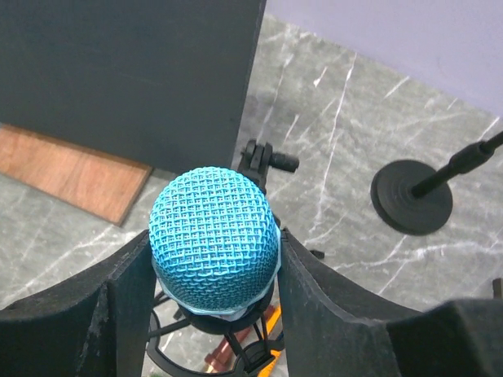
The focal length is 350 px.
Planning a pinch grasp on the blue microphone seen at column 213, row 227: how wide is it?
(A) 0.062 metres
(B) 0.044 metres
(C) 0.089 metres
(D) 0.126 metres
(B) 0.044 metres
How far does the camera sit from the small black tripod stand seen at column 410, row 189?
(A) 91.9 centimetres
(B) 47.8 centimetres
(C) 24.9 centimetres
(B) 47.8 centimetres
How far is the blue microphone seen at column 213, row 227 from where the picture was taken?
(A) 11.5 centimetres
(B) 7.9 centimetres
(A) 11.5 centimetres
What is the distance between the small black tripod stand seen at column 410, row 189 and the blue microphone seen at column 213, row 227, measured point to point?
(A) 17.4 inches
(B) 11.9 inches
(A) 17.4 inches
